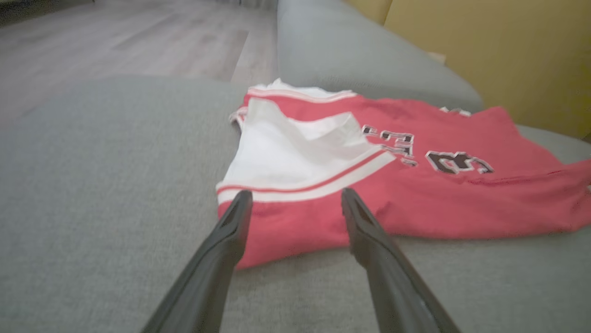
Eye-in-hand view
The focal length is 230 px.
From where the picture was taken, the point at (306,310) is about 128 mm away.
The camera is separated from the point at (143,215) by 153 mm.
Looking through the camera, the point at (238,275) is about 135 mm away.
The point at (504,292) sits 152 mm from the camera.
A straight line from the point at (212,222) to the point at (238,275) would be 42 mm long.
